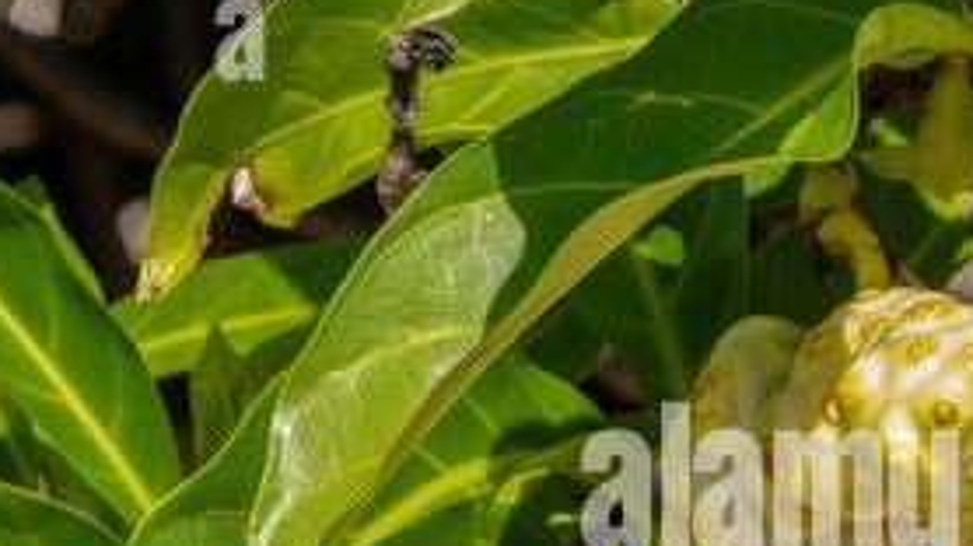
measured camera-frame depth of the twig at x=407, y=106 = 93 centimetres
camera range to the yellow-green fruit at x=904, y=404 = 89 centimetres
